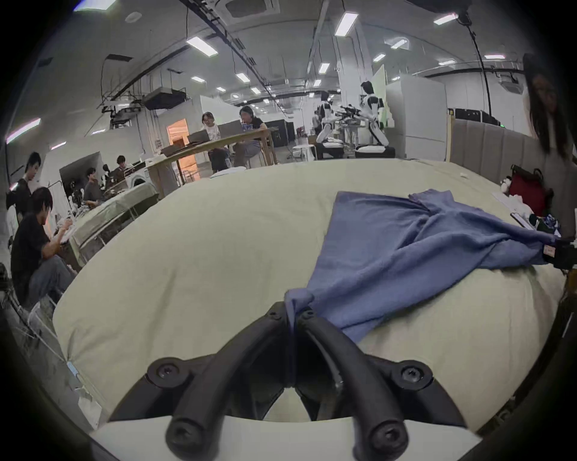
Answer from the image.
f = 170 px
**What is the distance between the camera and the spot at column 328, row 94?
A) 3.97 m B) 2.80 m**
B

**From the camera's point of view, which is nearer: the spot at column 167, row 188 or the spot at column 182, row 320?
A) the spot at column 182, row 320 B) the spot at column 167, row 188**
A

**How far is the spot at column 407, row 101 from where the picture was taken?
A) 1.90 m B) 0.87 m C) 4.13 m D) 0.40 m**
A

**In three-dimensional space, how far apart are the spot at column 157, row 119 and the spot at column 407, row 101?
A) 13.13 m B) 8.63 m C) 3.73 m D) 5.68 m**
B

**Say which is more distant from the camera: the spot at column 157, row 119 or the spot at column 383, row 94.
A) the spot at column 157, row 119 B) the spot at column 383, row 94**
A

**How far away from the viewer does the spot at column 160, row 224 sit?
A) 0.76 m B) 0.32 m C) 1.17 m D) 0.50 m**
D

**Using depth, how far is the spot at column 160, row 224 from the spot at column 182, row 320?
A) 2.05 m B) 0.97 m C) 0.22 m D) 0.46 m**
D

